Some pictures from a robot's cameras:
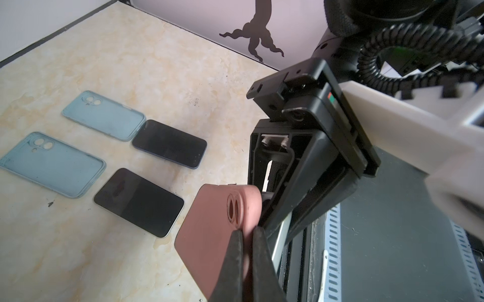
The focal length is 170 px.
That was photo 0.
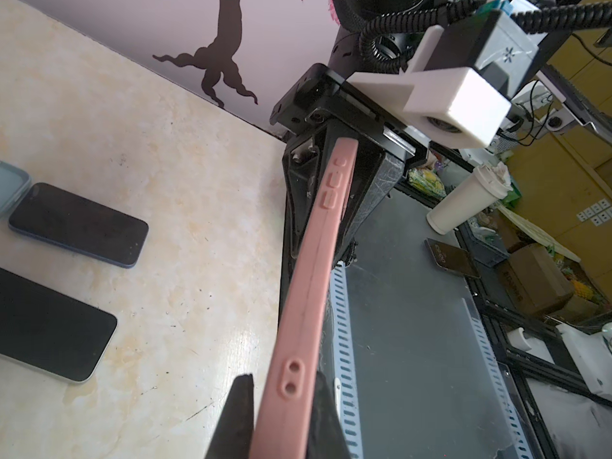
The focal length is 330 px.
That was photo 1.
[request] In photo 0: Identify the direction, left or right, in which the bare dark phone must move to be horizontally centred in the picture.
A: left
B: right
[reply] B
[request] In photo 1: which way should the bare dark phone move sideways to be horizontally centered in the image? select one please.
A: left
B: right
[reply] B
